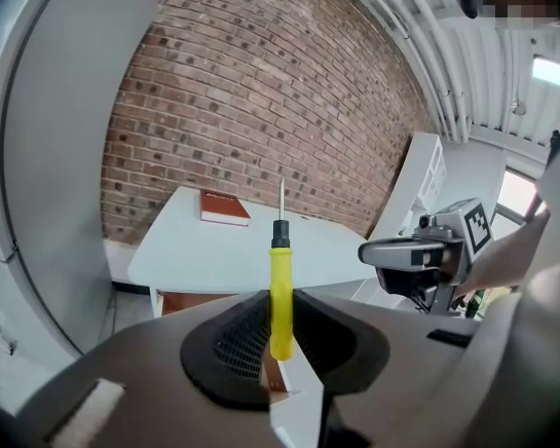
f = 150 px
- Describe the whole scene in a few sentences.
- A gripper in the foreground holds a screwdriver with a yellow handle upright between its dark fingers. Behind it is a white table with a reddish-brown book on it, in front of a brick wall. On the right, another gripper-like device carries a black-and-white square marker, and white pipes run along the ceiling above.
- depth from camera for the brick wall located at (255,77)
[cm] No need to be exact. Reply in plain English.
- It's about 57 centimeters away.
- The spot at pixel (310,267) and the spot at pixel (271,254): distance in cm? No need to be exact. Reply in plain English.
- Approximately 37 centimeters.
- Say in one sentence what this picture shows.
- A wide-angle view shows a gripper holding a yellow-handled screwdriver in front of a white table and a brick wall.
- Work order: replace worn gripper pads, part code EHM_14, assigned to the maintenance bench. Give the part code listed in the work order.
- The part code is EHM_14.
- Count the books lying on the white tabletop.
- Just one.
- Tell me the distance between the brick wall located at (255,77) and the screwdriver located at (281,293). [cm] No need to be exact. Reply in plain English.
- I'd say 89 centimeters.
